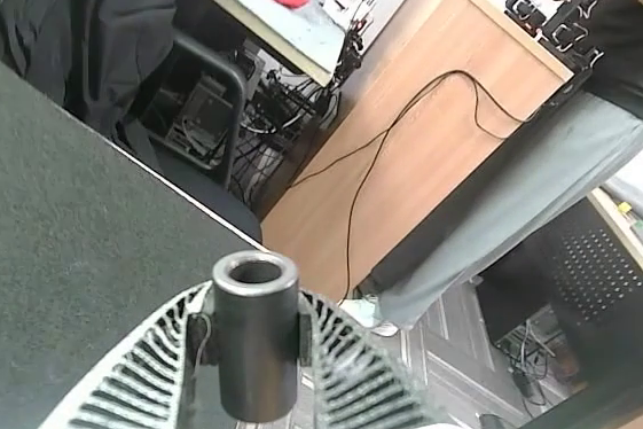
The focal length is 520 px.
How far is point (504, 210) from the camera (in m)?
1.487
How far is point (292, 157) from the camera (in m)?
1.560
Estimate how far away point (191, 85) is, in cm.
125.7
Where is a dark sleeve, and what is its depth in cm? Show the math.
Location: (257, 375)
Edge pixels: (252, 422), (256, 250)
Apparent size = sqrt((256 - 252)**2 + (422 - 250)**2) = 172 px
Actual size ~ 4.2 cm
Depth = focal length * actual size / apparent size = 520 * 4.2 / 172 = 12.7 cm
